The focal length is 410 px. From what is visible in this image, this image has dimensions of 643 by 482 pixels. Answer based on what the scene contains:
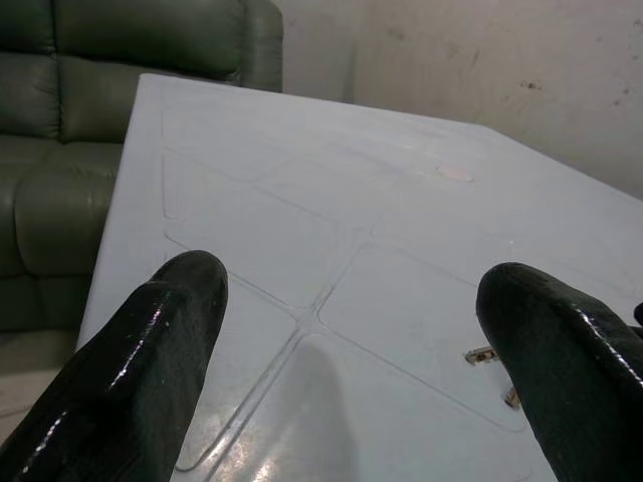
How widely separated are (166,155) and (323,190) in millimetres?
147

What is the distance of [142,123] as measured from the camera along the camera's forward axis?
442mm

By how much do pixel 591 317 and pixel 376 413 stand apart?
0.361 ft

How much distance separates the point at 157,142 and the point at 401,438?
35.5 cm

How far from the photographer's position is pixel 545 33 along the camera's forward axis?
2.994 ft

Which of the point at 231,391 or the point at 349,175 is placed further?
the point at 349,175

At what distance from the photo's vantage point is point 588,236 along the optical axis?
16.20 inches

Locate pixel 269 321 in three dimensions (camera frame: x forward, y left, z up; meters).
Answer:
(0.196, 0.028, -0.039)

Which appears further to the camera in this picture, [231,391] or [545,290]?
[231,391]

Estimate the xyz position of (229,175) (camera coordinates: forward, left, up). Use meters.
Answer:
(0.358, 0.087, 0.058)

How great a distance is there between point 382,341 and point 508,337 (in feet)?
0.378

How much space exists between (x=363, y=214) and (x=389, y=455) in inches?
8.63

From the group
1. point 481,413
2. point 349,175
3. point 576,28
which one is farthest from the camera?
point 576,28

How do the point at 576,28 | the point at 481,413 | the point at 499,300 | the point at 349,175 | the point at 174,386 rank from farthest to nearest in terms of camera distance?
1. the point at 576,28
2. the point at 349,175
3. the point at 481,413
4. the point at 499,300
5. the point at 174,386

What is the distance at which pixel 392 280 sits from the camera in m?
0.254

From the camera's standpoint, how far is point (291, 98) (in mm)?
740

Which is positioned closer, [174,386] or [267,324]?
[174,386]

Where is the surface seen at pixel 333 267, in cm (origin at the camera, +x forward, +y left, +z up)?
(25.3, -0.3, -1.7)

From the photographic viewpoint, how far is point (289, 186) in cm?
36.4

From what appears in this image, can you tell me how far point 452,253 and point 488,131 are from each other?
26.88 inches

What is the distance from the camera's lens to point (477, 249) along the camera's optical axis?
12.79 inches

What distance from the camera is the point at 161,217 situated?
0.266 m

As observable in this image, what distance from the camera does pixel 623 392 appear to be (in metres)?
0.060
